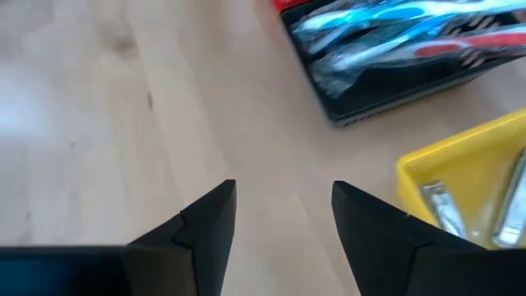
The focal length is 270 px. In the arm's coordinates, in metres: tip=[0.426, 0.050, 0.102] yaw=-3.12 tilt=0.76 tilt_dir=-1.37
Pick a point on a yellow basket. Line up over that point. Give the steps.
Yellow basket: pixel (427, 178)
Going straight down, the gripper lands at: (297, 222)
Error right in the picture ~ 0.103 m
Error up in the picture ~ 0.032 m
Picture right, in the arm's axes = (cos(yaw), sin(yaw)) = (cos(-3.12), sin(-3.12)) = (-1.000, -0.022)
Picture up, in the arm's axes = (-sin(yaw), cos(yaw)) = (0.022, -1.000)
Move = error right * picture right + error up * picture up = 0.103 * (-1.000, -0.022) + 0.032 * (0.022, -1.000) = (-0.102, -0.034) m
Target = tip + move = (0.426, 0.050) + (-0.102, -0.034) = (0.324, 0.016) m
Distance to move = sqrt((-0.102)**2 + (-0.034)**2) = 0.108 m
Lined up to begin with (within 0.02 m)? 0.108 >= 0.02, so no
